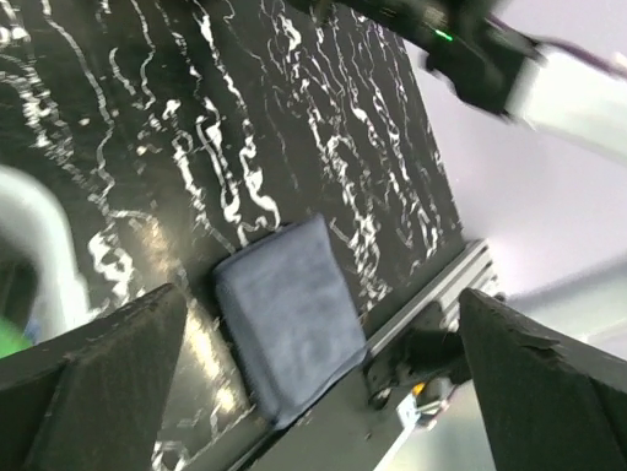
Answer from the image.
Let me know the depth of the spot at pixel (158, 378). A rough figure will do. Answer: Its depth is about 125mm.
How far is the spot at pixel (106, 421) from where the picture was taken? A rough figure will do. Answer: The spot at pixel (106, 421) sits about 96mm away.
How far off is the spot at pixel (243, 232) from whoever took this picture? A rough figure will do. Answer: The depth is 477mm.
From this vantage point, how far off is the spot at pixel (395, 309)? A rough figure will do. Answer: Looks like 642mm.
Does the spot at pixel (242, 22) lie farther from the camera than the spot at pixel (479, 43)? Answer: Yep.
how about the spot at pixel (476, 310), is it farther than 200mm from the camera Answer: Nope.
